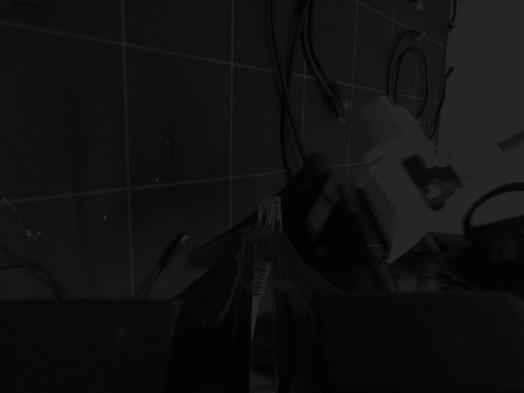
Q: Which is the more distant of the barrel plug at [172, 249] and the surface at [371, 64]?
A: The surface at [371, 64]
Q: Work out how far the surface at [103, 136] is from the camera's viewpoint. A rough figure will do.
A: 265 millimeters
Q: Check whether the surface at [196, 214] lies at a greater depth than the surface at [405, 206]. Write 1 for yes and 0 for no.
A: 1
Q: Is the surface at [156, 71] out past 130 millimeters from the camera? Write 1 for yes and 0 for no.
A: 1
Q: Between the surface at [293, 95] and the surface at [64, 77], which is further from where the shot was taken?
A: The surface at [293, 95]
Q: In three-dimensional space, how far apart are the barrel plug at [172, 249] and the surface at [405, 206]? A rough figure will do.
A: 214 millimeters
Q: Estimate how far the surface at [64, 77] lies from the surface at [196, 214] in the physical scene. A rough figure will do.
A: 153 millimeters
